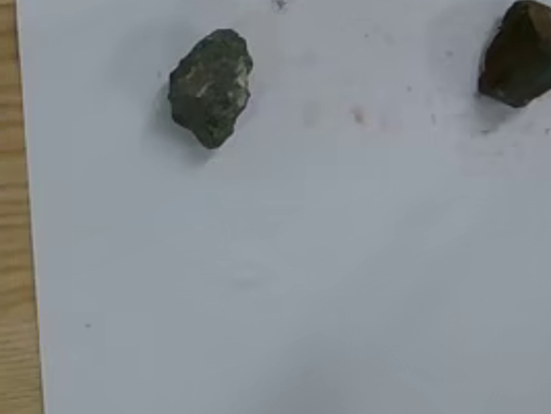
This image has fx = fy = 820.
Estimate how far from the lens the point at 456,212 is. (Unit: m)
The camera is 0.232 m from the point at 456,212.
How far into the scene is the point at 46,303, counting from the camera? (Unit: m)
About 0.208 m from the camera.
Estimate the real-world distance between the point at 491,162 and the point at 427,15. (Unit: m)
roughly 0.045 m
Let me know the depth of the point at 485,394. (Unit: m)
That's 0.237 m.
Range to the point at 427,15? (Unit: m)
Maybe 0.227 m.
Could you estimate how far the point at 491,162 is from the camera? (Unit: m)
About 0.233 m from the camera.
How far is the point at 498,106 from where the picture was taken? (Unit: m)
Around 0.233 m.
